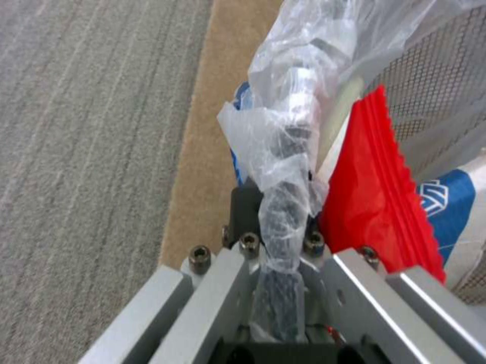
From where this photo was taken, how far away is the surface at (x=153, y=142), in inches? The camera is 20.7 in from the surface at (x=153, y=142).
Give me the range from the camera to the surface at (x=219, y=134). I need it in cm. That's 55.2 cm.
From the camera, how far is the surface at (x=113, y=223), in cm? Around 45.5 cm.
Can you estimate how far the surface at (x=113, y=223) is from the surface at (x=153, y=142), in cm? Looks like 15.0 cm.
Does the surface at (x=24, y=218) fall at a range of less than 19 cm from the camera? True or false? false
